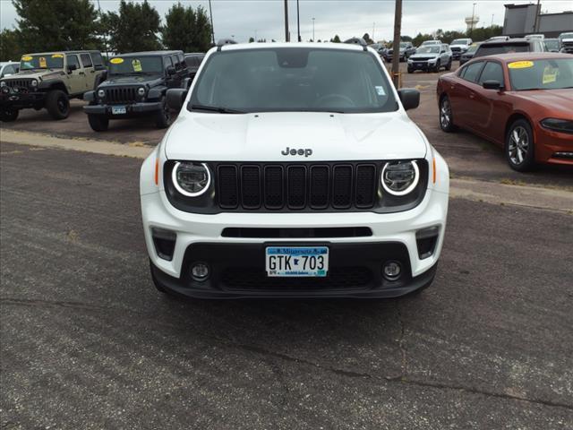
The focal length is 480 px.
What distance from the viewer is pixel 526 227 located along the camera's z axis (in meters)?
4.87

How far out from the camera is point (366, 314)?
3256 mm

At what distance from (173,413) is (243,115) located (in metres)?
2.04

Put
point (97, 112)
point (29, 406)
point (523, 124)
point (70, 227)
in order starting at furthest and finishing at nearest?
point (97, 112) > point (523, 124) > point (70, 227) > point (29, 406)

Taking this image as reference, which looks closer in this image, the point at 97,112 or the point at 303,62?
the point at 303,62

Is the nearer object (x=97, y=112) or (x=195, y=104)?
(x=195, y=104)

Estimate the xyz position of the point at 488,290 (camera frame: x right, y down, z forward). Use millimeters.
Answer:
(1502, 563, 3574)

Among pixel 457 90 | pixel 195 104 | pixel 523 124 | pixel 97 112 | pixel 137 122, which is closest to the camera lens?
pixel 195 104

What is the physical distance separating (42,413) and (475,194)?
524 cm

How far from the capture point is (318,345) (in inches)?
115

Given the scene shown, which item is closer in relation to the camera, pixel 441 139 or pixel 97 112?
pixel 441 139

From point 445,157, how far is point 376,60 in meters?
4.42

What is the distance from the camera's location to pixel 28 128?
13.8 metres

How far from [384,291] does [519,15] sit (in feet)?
260

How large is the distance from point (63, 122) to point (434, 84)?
1521 centimetres

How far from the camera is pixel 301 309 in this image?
10.9 ft

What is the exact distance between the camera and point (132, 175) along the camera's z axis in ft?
24.4

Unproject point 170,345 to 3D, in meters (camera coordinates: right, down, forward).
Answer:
(-0.71, 0.80, 2.95)

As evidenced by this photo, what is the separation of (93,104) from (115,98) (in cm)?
75

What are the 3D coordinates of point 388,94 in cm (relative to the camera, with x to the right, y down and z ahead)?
(81, -96, 382)

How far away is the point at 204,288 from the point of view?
107 inches

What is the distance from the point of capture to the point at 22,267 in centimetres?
410

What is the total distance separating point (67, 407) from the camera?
7.99 feet
